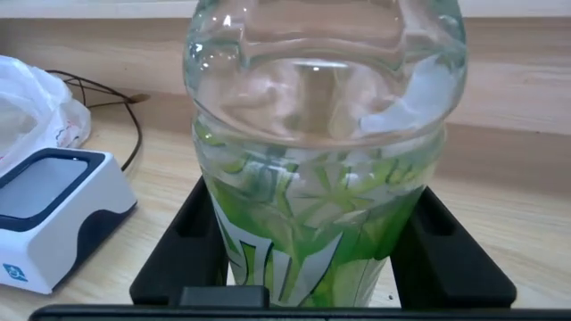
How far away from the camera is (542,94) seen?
0.367 meters

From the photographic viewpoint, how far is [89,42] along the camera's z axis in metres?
0.626

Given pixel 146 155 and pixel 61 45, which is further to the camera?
pixel 61 45

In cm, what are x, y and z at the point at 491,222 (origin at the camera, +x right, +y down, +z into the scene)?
(17.9, 5.5, 24.9)

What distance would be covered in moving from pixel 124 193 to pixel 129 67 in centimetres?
44.4

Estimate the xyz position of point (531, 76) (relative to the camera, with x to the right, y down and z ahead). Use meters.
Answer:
(0.309, -0.104, 0.360)

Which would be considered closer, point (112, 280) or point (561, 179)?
point (112, 280)

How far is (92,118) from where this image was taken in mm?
485

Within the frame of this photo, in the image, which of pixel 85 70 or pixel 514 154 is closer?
pixel 514 154

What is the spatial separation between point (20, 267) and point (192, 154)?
7.62 inches

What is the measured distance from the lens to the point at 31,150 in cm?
34.9

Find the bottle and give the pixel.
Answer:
(322, 178)

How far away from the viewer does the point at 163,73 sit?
59.4 cm

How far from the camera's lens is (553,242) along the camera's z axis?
0.757 feet

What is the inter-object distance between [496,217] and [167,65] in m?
0.586

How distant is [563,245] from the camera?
22.7 cm

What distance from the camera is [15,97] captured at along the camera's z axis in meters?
0.444

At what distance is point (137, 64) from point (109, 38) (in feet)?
0.247
